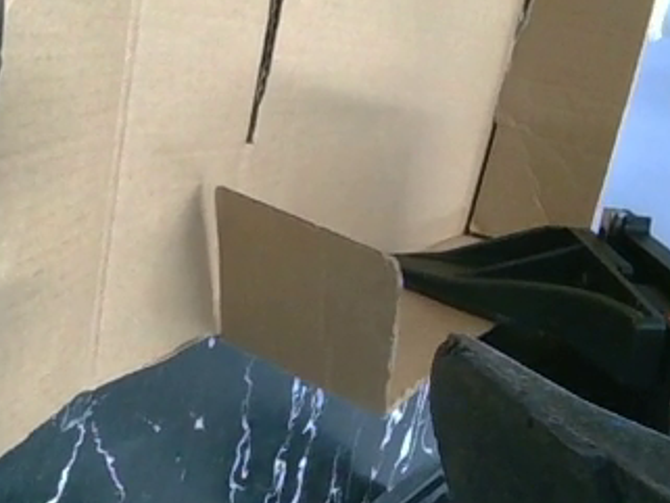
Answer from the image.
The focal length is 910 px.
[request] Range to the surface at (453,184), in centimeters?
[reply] 45.7 centimeters
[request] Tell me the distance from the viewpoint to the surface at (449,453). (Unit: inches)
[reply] 5.5 inches
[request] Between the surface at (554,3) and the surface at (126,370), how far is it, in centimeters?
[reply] 32.3 centimeters
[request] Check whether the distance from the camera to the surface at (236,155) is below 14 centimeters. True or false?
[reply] false
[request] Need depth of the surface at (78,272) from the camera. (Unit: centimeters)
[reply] 19.6 centimeters
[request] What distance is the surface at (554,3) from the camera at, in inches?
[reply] 18.5 inches
